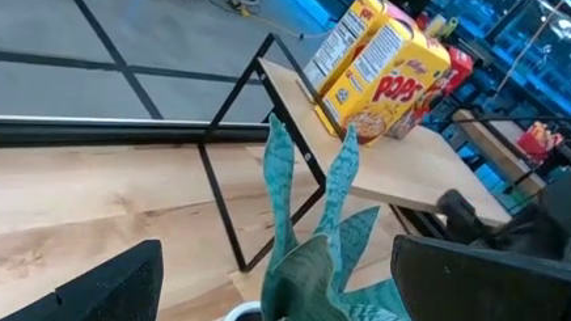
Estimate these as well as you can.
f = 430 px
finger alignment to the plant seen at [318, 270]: right: 2.6 cm / down: 4.5 cm
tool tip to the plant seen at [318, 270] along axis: 6.6 cm
